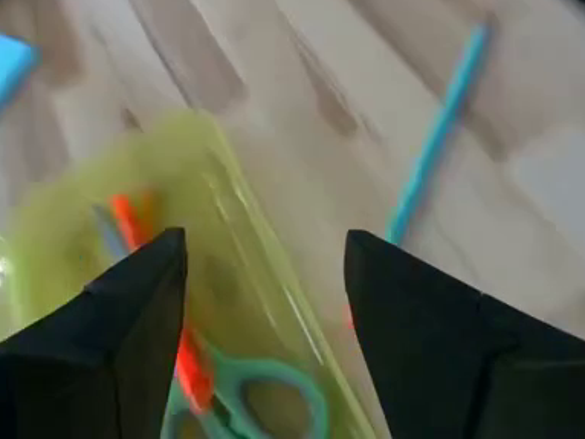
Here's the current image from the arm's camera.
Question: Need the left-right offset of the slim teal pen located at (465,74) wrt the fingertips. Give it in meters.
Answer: Right 0.12 meters.

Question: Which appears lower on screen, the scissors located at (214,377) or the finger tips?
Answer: The scissors located at (214,377).

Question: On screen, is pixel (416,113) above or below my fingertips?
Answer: Above.

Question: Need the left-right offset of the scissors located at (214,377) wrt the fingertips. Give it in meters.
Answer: Left 0.02 meters.

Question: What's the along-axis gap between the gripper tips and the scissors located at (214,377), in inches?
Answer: Approximately 4 inches.

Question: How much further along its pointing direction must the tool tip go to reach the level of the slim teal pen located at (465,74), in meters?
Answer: Approximately 0.18 meters.

